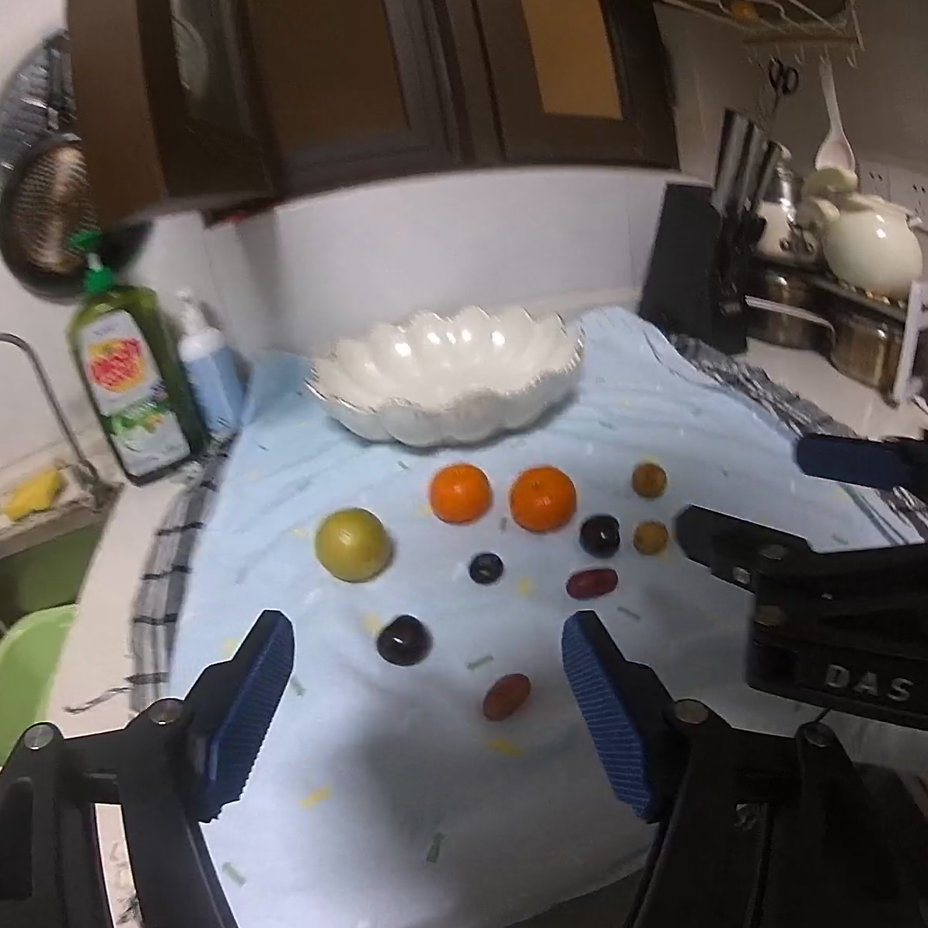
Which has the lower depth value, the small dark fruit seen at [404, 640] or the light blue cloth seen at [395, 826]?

The light blue cloth.

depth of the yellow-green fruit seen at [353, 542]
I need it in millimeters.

295mm.

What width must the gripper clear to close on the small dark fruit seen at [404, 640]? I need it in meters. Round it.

0.03m.

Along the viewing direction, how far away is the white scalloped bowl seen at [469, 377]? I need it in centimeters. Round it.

55cm.

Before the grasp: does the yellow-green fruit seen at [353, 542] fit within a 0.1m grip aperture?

Yes.

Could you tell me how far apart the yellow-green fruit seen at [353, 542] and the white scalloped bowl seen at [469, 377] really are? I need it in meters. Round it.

0.32m.

